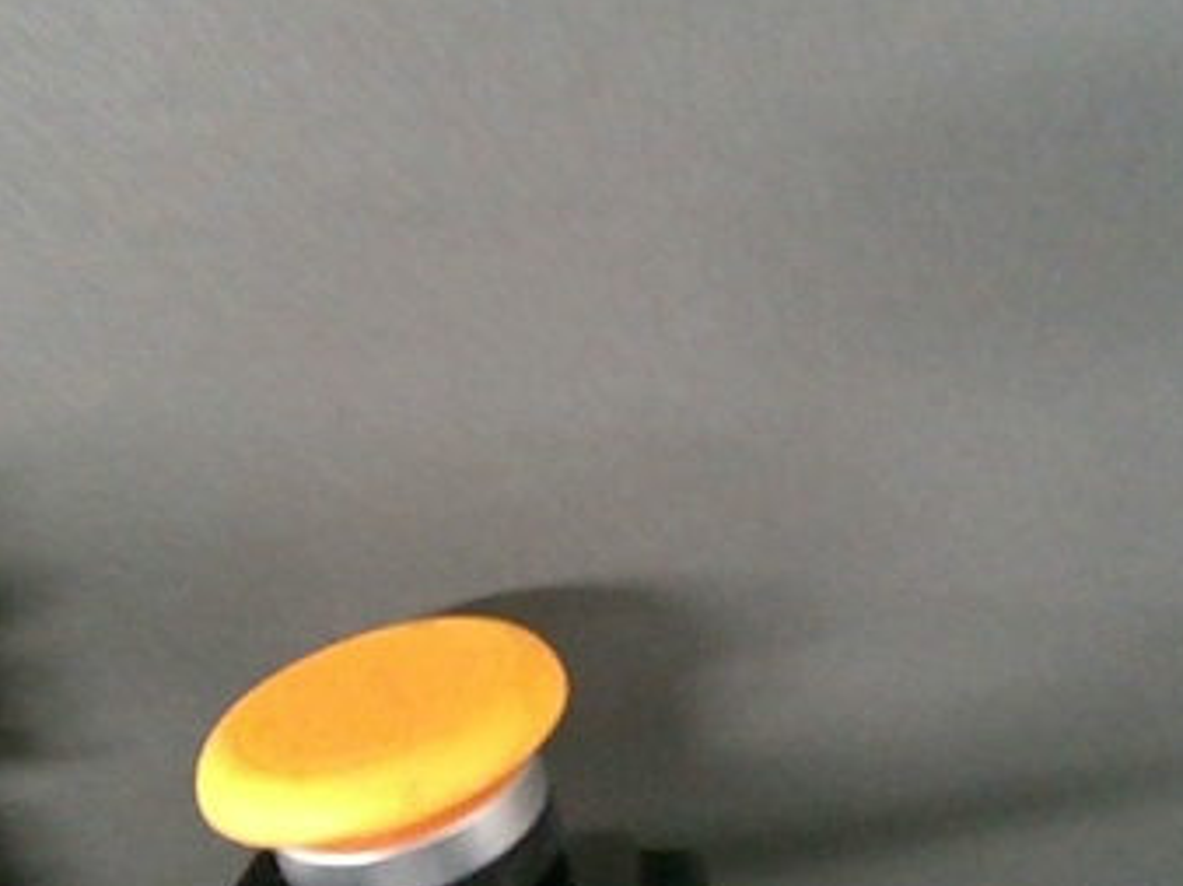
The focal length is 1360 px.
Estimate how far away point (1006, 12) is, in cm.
14.0
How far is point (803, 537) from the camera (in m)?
0.158
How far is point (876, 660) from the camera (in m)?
0.161
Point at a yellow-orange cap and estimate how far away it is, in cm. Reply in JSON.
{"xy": [407, 723], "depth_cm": 13.5}
